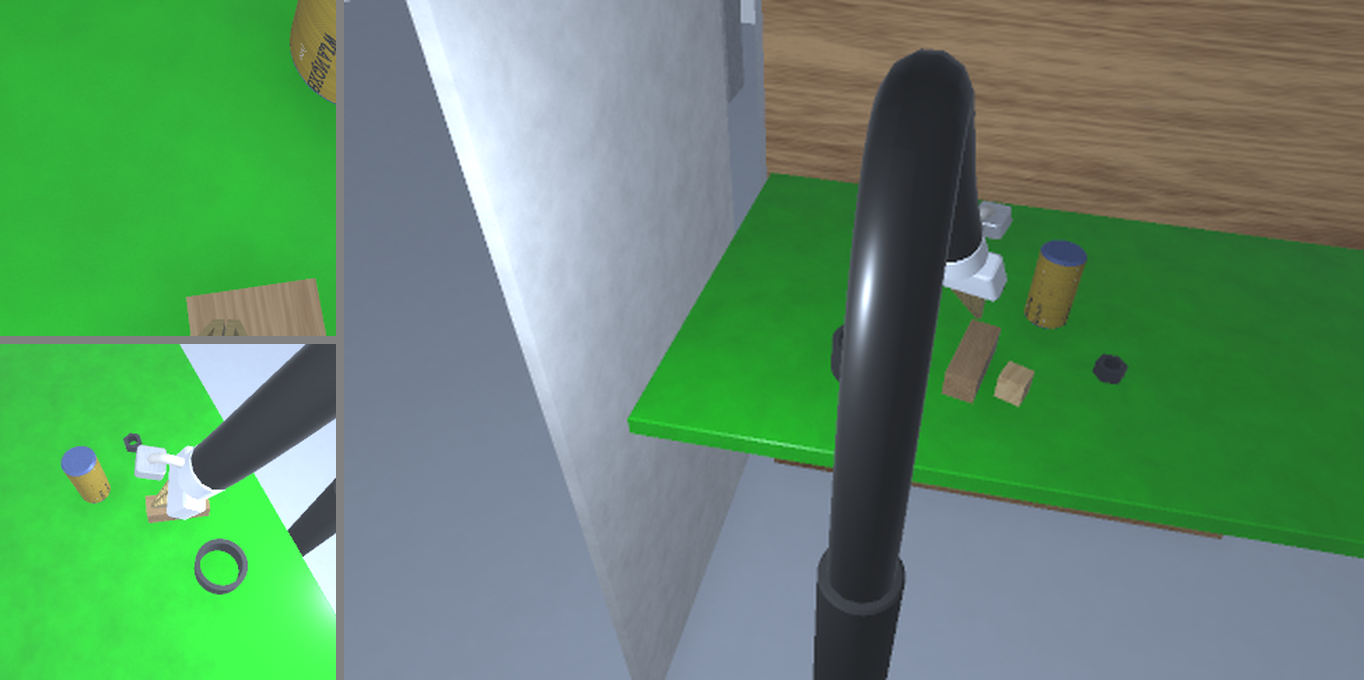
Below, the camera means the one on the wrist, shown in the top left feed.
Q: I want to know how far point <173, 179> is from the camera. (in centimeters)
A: 21.8 centimeters
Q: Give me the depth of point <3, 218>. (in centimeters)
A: 21.7 centimeters
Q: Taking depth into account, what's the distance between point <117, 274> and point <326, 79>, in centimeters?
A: 12.0 centimeters
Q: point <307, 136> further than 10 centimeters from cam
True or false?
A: true
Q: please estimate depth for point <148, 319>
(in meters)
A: 0.196 meters
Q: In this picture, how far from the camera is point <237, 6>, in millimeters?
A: 249 millimeters
